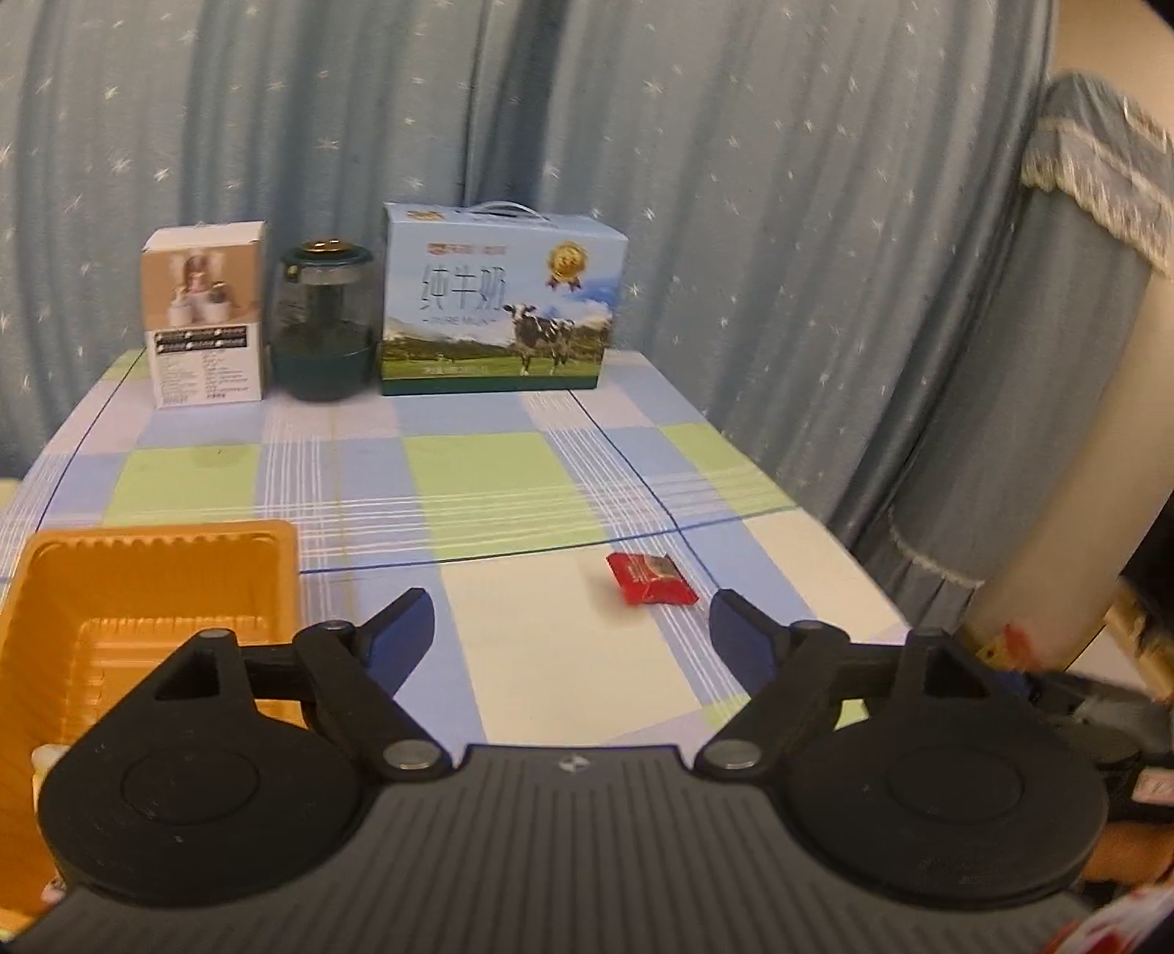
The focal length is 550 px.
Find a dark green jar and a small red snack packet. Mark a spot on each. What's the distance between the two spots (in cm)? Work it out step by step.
Dark green jar: at (322, 323), depth: about 51.4 cm
Small red snack packet: at (652, 579), depth: about 39.7 cm
Offset in the image plane: about 39.4 cm
Depth offset = 51.4 - 39.7 = 11.7 cm
Straight-line distance = sqrt(offset in the image plane^2 + depth offset^2) = sqrt(39.4^2 + 11.7^2) = 41.1 cm
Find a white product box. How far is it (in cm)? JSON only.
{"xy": [205, 315], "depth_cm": 46.2}
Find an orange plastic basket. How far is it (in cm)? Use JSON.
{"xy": [158, 579], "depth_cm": 28.5}
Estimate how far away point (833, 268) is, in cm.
102.7
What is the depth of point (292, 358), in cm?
53.0
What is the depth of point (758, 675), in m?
0.10
